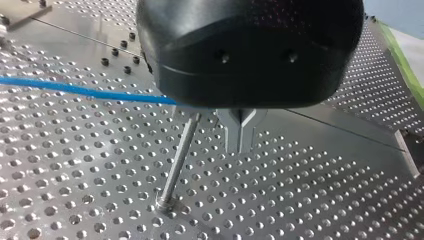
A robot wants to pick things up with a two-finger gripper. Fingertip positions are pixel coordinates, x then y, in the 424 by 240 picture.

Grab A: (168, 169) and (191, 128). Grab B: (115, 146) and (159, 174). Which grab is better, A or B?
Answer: A

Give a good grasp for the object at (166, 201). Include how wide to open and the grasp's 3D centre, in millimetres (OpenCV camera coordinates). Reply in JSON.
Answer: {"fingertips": [[165, 137], [205, 149]], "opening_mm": 31, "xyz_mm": [-21, 12, 220]}

